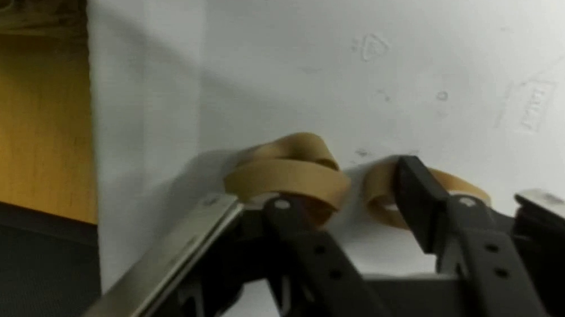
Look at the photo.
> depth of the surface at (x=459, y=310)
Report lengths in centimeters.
The surface at (x=459, y=310) sits about 8.4cm away.
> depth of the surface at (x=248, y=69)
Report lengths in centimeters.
The surface at (x=248, y=69) sits about 15.2cm away.
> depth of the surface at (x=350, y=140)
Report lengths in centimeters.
The surface at (x=350, y=140) sits about 16.2cm away.
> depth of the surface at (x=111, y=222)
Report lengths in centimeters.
The surface at (x=111, y=222) sits about 17.8cm away.
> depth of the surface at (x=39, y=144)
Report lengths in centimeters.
The surface at (x=39, y=144) sits about 34.7cm away.
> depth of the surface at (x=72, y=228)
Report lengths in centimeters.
The surface at (x=72, y=228) sits about 37.9cm away.
